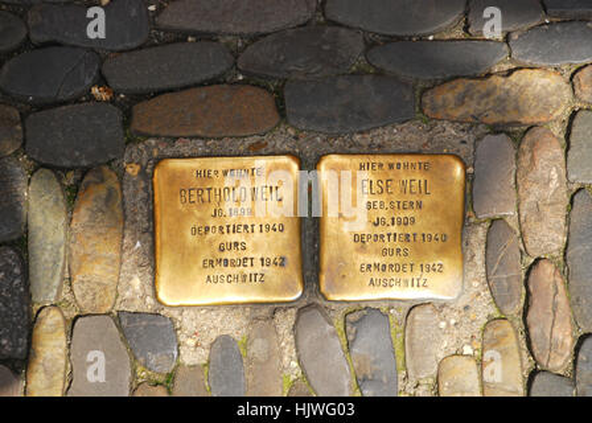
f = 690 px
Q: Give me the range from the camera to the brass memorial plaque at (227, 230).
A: 45.3 cm
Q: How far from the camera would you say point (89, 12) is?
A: 45.5 cm
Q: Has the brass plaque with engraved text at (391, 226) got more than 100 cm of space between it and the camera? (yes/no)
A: no
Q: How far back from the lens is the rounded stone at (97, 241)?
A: 45.6 cm
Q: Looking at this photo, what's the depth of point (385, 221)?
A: 45.3 cm
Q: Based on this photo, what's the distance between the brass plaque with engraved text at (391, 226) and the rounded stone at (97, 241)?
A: 19.5 cm
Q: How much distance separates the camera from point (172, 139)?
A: 45.7 cm
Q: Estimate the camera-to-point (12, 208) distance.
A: 45.6 cm
